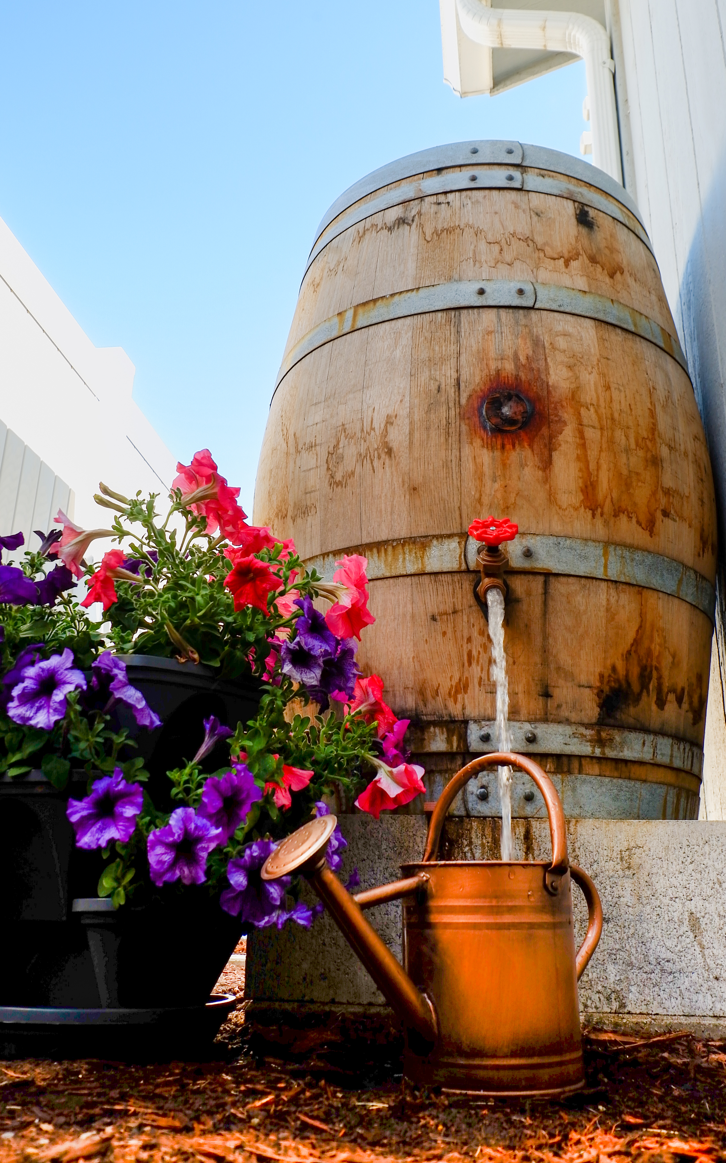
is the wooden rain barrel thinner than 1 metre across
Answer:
yes
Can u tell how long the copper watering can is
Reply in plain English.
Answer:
It's about 0.38 metres long.
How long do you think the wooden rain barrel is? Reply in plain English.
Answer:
Roughly 1.02 metres.
